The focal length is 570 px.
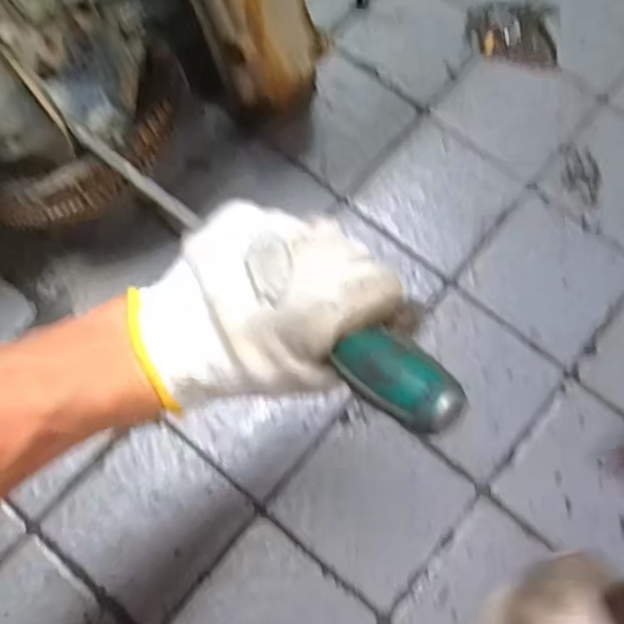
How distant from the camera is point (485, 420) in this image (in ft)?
1.847

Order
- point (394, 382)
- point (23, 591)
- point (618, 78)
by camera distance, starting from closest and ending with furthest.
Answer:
1. point (394, 382)
2. point (23, 591)
3. point (618, 78)

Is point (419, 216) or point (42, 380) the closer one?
point (42, 380)

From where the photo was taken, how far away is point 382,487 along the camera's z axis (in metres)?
0.545

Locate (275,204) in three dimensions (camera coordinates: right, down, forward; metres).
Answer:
(-0.040, -0.116, 0.631)

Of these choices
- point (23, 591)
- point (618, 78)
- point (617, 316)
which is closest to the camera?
point (23, 591)

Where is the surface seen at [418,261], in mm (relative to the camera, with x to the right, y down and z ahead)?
(114, -53, 618)

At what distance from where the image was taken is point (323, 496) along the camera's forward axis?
0.542 meters

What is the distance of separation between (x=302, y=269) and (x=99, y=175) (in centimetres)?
32.2

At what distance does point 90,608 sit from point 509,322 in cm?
48.9

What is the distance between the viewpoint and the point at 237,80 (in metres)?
0.592

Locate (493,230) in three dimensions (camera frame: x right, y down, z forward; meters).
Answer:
(0.197, -0.087, 0.624)

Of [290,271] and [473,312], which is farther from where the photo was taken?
[473,312]

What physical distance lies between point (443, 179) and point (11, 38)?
1.374 feet

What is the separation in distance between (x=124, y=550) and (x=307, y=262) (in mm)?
393

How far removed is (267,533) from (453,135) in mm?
470

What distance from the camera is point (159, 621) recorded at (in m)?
0.499

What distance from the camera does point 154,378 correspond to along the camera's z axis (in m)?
0.275

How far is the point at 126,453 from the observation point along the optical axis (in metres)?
0.551

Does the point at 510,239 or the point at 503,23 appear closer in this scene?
the point at 510,239

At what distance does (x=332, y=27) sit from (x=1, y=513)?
63.1 centimetres

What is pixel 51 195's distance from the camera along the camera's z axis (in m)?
0.505

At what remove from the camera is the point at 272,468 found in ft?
1.791
